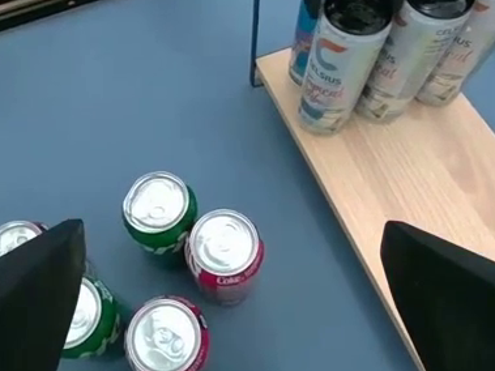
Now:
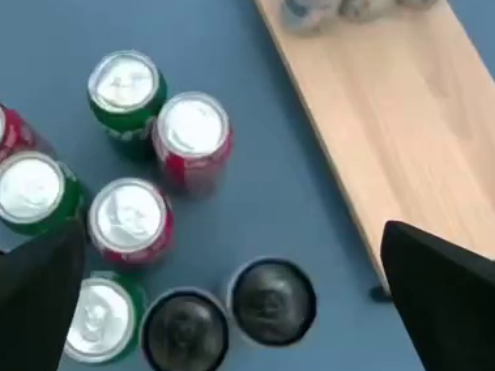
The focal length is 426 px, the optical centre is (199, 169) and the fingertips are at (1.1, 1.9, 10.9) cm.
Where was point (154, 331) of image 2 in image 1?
out of view
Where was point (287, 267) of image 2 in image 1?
out of view
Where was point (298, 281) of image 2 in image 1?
out of view
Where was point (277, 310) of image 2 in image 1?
out of view
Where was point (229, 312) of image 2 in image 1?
out of view
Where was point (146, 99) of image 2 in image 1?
[178, 218]
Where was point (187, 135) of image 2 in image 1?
[218, 252]
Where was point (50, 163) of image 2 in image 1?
[88, 286]
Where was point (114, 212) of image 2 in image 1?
[150, 334]
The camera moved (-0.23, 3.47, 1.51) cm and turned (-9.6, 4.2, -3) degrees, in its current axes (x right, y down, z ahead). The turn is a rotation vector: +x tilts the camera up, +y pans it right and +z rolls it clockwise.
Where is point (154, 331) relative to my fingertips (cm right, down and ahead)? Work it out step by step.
Match in image 1: out of view, so can't triangulate
Estimated depth: about 25.7 cm
Right of the camera = (x - centre x) * depth / focal length = (154 - 199) * 25.7 / 426 = -2.7 cm
Down from the camera = (y - centre y) * depth / focal length = (331 - 169) * 25.7 / 426 = 9.8 cm
From the fingertips = (right, down, depth) - fingertips = (-2.7, 9.8, 25.7) - (1.1, 1.9, 10.9) = (-3.8, 7.9, 14.8) cm
Between the fingers? no
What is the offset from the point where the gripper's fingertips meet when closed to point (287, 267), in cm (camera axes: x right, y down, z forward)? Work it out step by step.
Match in image 1: out of view, so can't triangulate
Estimated depth: about 27.3 cm
Right of the camera = (x - centre x) * depth / focal length = (287 - 199) * 27.3 / 426 = 5.6 cm
Down from the camera = (y - centre y) * depth / focal length = (267 - 169) * 27.3 / 426 = 6.3 cm
From the fingertips = (right, down, depth) - fingertips = (5.6, 6.3, 27.3) - (1.1, 1.9, 10.9) = (4.5, 4.4, 16.4) cm
Between the fingers? no
